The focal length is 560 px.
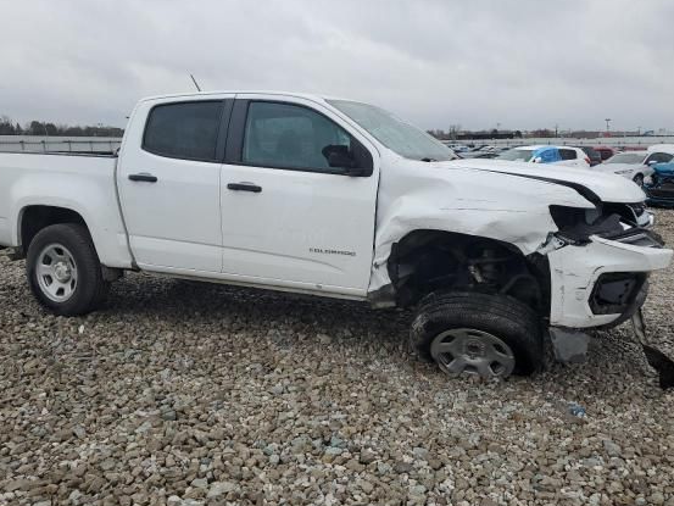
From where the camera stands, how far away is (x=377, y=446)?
9.83 feet

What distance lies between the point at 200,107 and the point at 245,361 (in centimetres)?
197

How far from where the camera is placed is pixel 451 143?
38914 millimetres

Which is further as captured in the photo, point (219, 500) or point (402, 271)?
point (402, 271)

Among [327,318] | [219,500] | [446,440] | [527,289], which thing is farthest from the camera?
[327,318]

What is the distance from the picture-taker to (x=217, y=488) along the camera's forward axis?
8.61ft

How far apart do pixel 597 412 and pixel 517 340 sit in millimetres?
617

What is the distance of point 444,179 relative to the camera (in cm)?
350

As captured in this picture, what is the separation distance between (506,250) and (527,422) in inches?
43.2

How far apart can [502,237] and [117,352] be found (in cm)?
283

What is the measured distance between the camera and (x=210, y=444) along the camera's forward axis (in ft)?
9.76

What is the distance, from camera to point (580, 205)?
322 centimetres

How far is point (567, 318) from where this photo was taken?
337 cm

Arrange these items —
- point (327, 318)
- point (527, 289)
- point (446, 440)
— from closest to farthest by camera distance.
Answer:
1. point (446, 440)
2. point (527, 289)
3. point (327, 318)

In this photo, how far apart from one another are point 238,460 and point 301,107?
240 cm

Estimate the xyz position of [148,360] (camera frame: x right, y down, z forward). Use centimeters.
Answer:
(-135, 76, 401)

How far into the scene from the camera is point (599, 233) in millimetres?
3338

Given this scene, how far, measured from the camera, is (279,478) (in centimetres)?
273

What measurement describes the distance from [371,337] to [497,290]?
3.73 ft

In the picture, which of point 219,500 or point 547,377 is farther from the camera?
point 547,377

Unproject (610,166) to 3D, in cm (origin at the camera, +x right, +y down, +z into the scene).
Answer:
(832, -264, 1722)

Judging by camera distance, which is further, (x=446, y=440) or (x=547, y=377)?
(x=547, y=377)

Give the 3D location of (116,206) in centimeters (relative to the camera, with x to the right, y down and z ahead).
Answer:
(-174, -37, 442)
